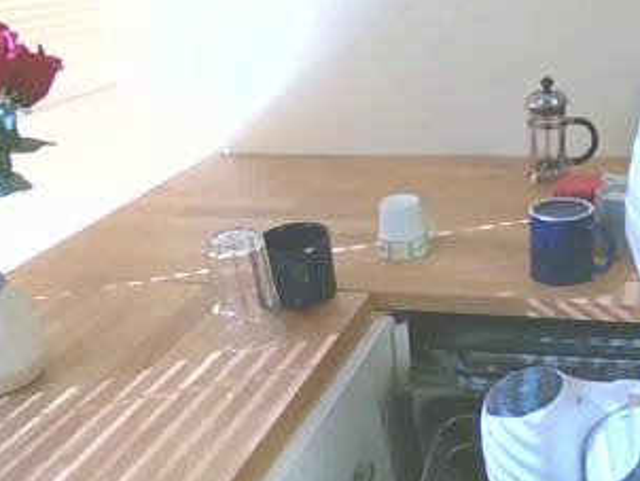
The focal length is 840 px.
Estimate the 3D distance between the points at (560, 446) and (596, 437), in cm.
3.3
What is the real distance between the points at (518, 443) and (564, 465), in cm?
4.7
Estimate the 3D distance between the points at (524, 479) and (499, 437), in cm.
4.2
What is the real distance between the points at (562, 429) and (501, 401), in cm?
5.6
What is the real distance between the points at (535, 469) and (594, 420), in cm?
6.4
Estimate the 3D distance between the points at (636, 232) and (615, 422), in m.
0.190
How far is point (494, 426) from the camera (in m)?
0.707
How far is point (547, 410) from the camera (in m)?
0.688
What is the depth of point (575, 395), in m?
0.705
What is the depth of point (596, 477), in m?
0.662
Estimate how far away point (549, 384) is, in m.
0.708
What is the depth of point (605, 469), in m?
0.662
